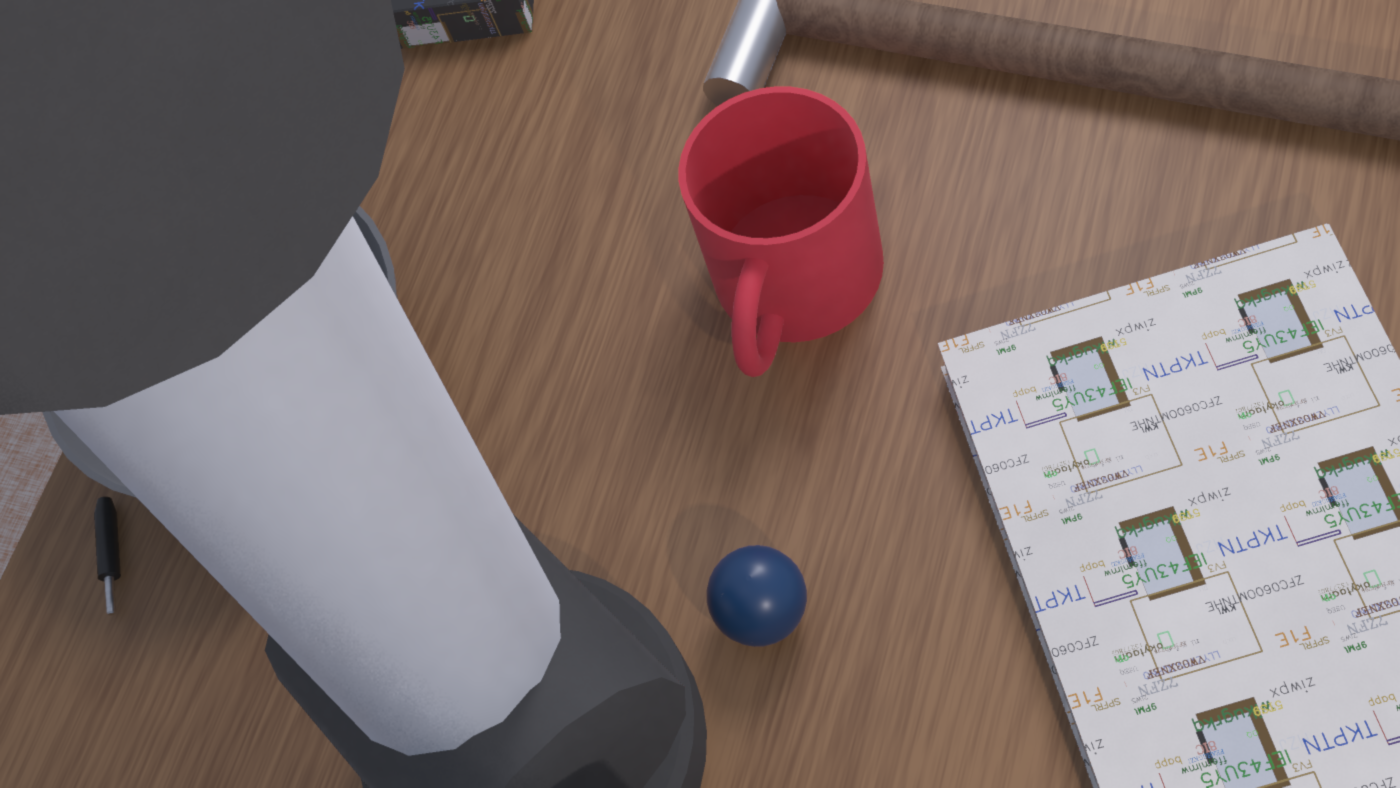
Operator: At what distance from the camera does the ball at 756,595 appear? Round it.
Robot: 0.65 meters.
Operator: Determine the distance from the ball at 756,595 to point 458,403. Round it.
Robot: 0.18 meters.
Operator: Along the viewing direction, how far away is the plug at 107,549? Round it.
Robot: 0.74 meters.
